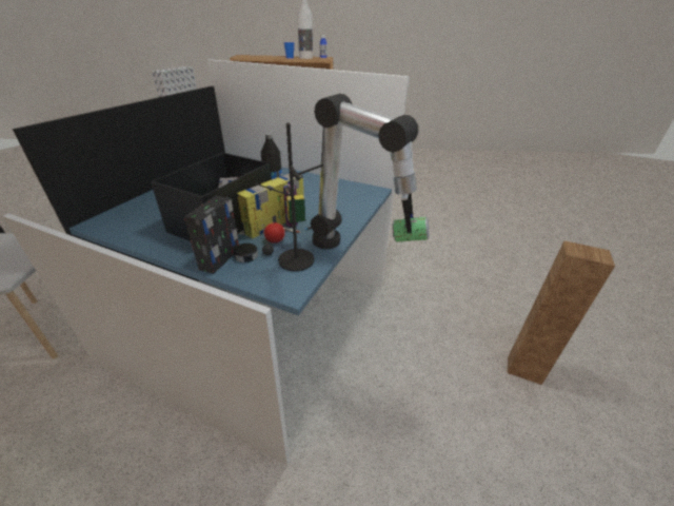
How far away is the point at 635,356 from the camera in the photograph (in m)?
1.761

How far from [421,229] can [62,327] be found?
1.982 metres

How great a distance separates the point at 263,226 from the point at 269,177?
0.759ft

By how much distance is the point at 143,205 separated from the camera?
5.154 feet

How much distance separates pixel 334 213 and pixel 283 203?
27.1 centimetres

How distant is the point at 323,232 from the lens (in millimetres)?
1265

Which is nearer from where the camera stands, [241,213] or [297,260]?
[297,260]

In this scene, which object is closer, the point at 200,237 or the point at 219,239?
the point at 200,237

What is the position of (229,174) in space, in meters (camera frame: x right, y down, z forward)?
(-0.501, -0.364, 1.576)

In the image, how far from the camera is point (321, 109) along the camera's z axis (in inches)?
40.11

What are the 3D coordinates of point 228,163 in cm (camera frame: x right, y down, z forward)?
(-49.6, -40.5, 154.5)

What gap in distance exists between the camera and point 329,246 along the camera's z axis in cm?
129.4

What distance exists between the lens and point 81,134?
1.346 m

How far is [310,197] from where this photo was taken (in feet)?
5.473

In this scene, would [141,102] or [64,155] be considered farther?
[141,102]

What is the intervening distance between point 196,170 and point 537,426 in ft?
5.925

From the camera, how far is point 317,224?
4.139ft
